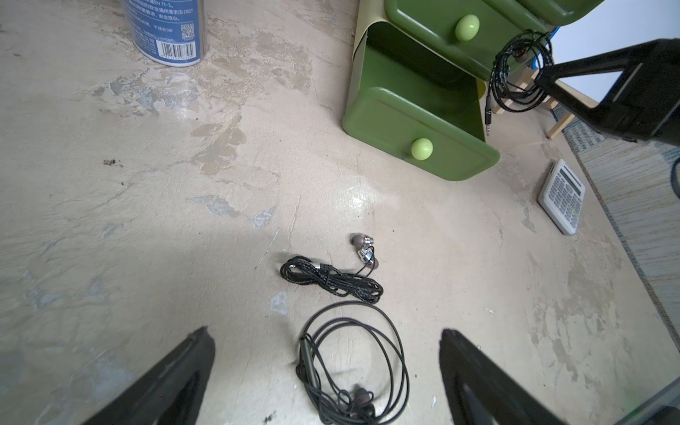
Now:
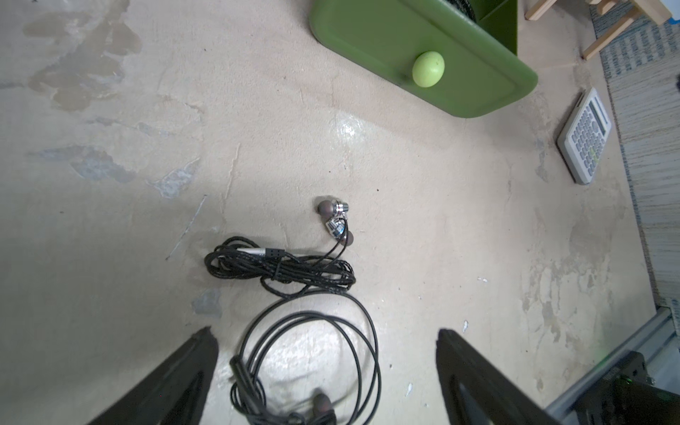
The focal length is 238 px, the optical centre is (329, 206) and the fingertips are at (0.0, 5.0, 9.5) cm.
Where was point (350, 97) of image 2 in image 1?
[369, 167]
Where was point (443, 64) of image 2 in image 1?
[431, 145]
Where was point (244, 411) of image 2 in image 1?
[307, 384]
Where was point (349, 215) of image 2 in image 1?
[374, 247]
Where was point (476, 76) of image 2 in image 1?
[456, 152]
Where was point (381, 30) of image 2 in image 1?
[389, 127]
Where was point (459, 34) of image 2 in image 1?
[439, 128]
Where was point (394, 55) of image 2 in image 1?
[398, 141]
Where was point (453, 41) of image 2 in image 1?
[436, 132]
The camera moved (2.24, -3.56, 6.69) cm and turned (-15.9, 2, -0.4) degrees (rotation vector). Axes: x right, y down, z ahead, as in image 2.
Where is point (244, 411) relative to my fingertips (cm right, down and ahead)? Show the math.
In image 1: (307, 384)
Lens distortion: small
Corrected for the turn = (307, 384) rotated by (15.9, -2, 0.4) degrees = (301, 297)
Parallax in y = 297 - 411 = -114 px
Pixels from centre = 297 - 206 = 91 px
Depth = (focal length × move down - pixels from centre × move ahead) / parallax = (238 × (-3.56) - 91 × 6.69) / (-114) = (-847.28 - 608.79) / (-114) = -1456.07 / (-114) = 12.8 cm
Right of the camera ≈ -4.5 cm
Down from the camera ≈ 10.3 cm
Offset = (right, down, depth) - fingertips = (-4.5, 10.3, 12.8) - (0.0, 5.0, 9.5) = (-4.5, 5.3, 3.3) cm
Between the fingers? no
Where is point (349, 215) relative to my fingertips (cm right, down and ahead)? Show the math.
In image 1: (374, 247)
Lens distortion: small, but non-square pixels can throw off triangulation
Depth by eye ≈ 18.5 cm
Right of the camera = (x - centre x) × depth / focal length = (349 - 329) × 18.5 / 238 = 1.6 cm
Down from the camera = (y - centre y) × depth / focal length = (215 - 206) × 18.5 / 238 = 0.7 cm
Offset = (right, down, depth) - fingertips = (1.6, 0.7, 18.5) - (0.0, 5.0, 9.5) = (1.6, -4.3, 9.0) cm
Between the fingers? no
